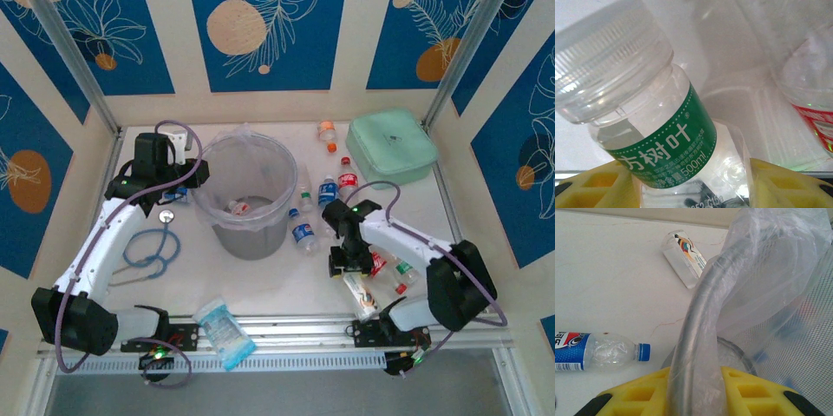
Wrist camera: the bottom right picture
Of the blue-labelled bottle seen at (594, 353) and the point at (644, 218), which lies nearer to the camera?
blue-labelled bottle seen at (594, 353)

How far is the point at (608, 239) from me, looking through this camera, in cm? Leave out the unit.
38.7

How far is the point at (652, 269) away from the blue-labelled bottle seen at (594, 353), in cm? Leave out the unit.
22.2

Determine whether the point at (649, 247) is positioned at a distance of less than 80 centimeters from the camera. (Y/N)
Y

